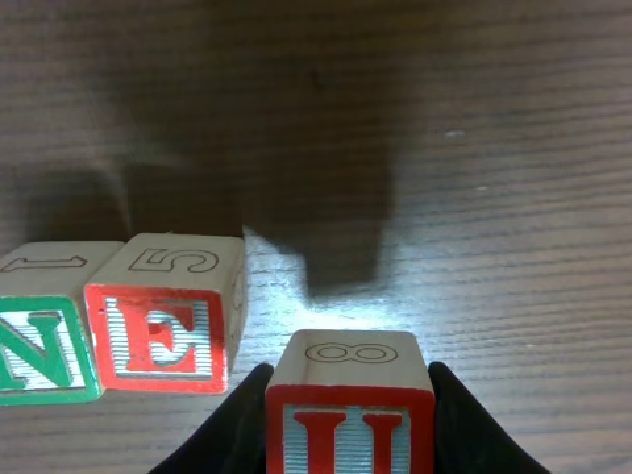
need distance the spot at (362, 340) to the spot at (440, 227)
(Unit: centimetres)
4.5 cm
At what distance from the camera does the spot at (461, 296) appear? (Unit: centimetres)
12.8 cm
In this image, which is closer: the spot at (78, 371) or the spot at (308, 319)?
The spot at (78, 371)
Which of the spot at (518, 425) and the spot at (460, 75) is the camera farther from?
The spot at (518, 425)
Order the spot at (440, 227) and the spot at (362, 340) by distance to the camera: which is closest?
The spot at (362, 340)
